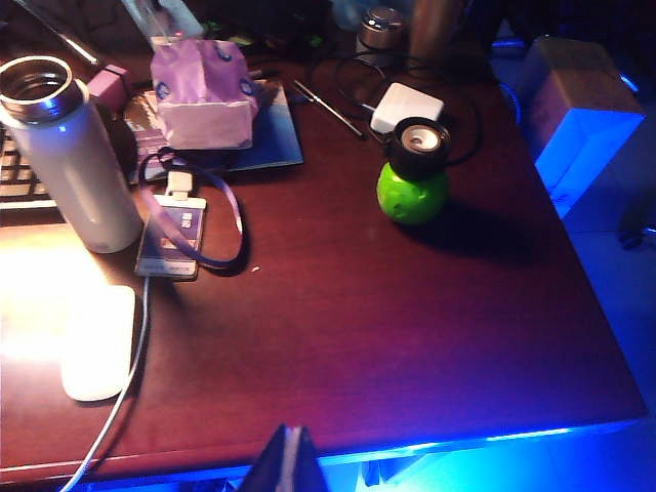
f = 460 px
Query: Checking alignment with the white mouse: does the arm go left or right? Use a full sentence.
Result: For alignment with the white mouse, the direction of travel is left.
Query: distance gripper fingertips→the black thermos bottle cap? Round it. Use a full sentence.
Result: The distance separating the black thermos bottle cap from the fingertips is 42 cm.
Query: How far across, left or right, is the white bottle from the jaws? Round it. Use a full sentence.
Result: The left/right displacement of the white bottle relative to the tool tip is 21 cm left.
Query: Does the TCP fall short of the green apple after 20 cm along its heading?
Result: yes
